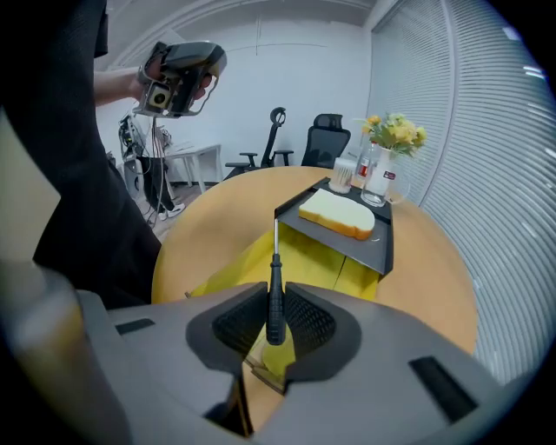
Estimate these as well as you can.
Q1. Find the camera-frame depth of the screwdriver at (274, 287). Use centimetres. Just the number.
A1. 10.9

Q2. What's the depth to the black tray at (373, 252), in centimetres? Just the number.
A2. 17.8

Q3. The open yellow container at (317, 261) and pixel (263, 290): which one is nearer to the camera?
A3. pixel (263, 290)

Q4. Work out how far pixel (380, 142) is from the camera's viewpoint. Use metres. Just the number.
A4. 0.299

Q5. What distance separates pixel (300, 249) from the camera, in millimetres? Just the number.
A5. 254

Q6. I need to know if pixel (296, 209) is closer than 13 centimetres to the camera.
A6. Nope.

